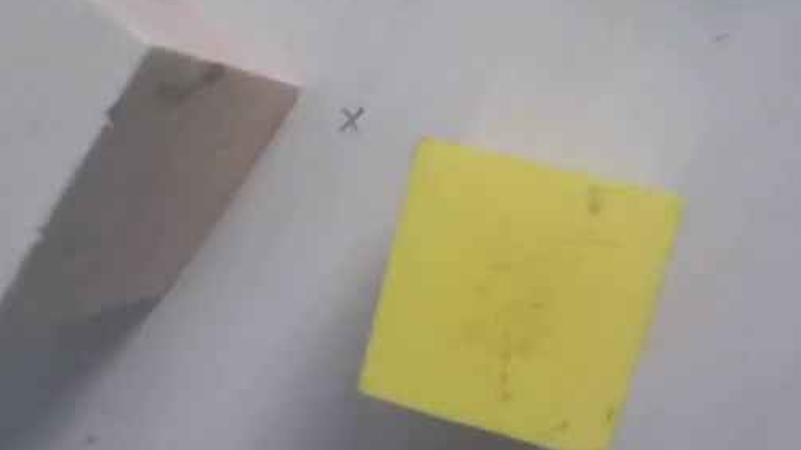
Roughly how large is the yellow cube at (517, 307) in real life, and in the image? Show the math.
Real size ≈ 5.8 cm
Edges: (487, 427), (552, 168)
Apparent size = √((552 − 487)² + (427 − 168)²) = 267 px
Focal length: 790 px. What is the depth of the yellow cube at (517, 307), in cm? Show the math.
Distance = focal length × real size / apparent size = 790 × 5.8 / 267 = 17.2 cm
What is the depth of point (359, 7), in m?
0.230
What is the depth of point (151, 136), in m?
0.182
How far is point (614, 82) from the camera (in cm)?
21.9
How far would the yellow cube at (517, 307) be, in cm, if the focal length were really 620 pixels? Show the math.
Distance = focal length × real size / apparent size = 620 × 5.8 / 267 = 13.5 cm
